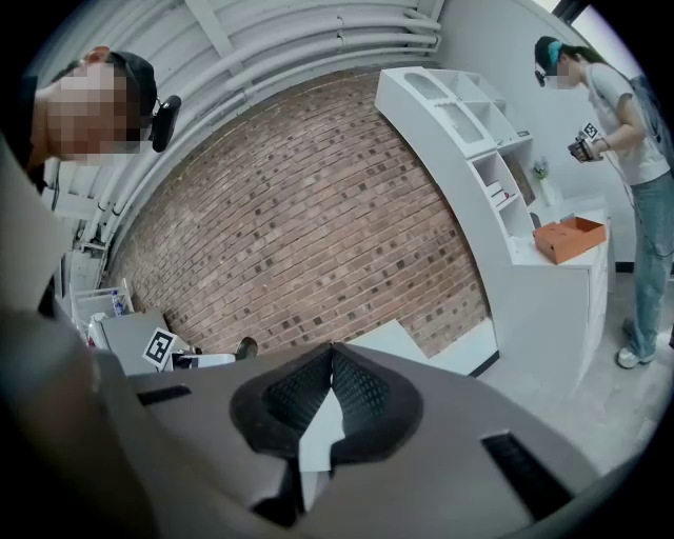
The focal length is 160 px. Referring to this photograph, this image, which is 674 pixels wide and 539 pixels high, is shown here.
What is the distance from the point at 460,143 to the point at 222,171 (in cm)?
141.6

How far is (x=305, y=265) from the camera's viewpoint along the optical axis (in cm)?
85.3

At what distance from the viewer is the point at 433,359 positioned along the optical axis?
0.810 m

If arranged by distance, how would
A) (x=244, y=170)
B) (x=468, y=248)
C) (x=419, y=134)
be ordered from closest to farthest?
(x=419, y=134), (x=468, y=248), (x=244, y=170)

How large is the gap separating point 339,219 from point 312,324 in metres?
0.602

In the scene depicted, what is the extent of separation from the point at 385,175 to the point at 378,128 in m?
0.361

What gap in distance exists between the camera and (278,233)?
0.863 meters

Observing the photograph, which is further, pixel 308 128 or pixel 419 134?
pixel 308 128

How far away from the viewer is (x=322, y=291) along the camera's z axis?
0.849m

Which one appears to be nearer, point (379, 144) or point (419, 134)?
point (419, 134)

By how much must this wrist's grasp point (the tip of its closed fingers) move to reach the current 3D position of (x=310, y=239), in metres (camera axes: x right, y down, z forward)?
(-0.126, -0.196, 0.744)

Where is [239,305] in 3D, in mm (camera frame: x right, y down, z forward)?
(-592, 250, 890)

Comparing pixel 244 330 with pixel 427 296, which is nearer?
pixel 427 296

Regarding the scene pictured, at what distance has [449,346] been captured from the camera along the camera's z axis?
0.811m

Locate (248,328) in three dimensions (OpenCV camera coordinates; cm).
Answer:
(-54.3, 39.8, 88.8)

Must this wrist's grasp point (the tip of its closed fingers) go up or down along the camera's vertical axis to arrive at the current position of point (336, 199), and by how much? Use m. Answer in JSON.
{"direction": "up", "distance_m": 0.420}

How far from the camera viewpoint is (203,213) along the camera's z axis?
35.62 inches

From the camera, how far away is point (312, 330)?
2.805ft

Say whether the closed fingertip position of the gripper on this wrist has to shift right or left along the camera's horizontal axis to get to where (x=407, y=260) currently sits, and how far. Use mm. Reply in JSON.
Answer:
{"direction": "right", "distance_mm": 402}

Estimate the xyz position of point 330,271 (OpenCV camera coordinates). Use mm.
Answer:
(-24, 28, 846)

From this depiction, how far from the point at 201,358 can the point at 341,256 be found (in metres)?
0.728

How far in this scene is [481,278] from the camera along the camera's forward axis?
2.425 ft

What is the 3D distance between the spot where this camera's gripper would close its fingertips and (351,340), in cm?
82.4

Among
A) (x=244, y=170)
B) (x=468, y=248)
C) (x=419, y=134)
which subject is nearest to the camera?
(x=419, y=134)

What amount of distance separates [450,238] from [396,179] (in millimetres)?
467

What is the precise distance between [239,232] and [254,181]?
0.334 metres

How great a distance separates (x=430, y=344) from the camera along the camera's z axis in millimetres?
821
